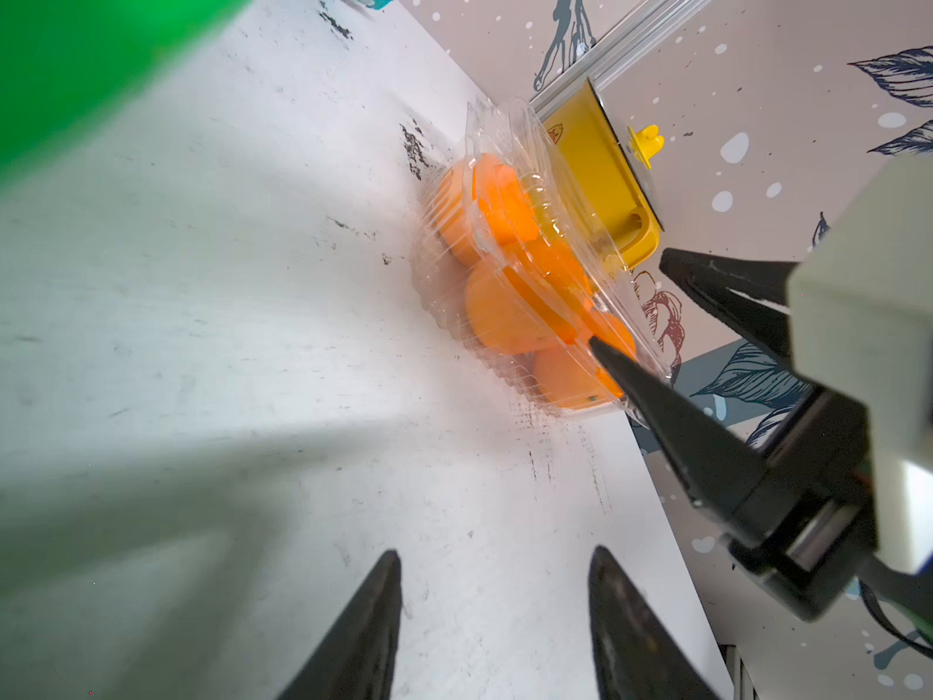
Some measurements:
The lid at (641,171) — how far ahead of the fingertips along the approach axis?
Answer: 356 millimeters.
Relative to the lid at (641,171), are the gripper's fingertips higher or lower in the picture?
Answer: Lower.
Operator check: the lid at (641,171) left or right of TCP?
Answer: Right.
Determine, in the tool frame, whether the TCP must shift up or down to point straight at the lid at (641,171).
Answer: Up.
